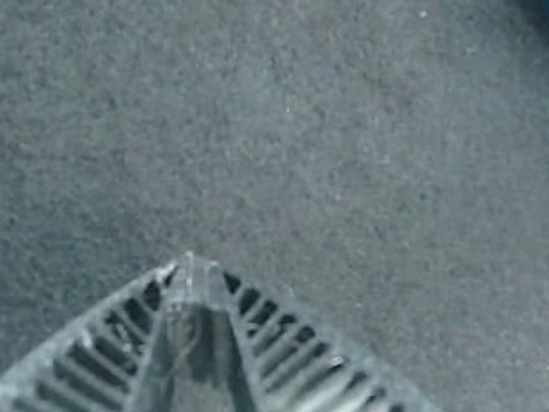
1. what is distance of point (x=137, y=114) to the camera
157 mm
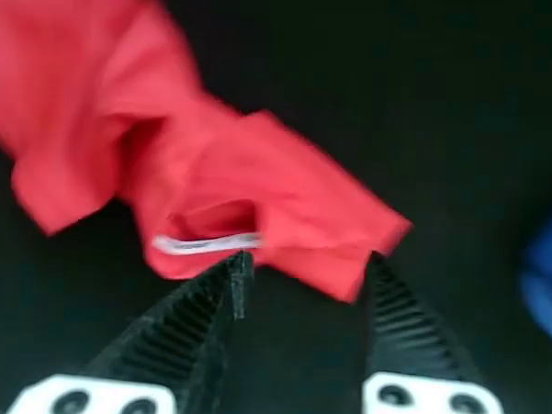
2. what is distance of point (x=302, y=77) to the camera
245 mm
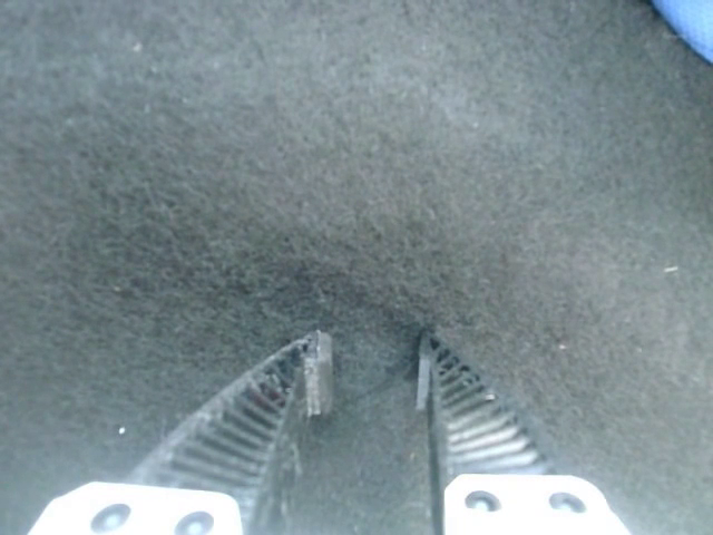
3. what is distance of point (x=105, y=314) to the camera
105 mm
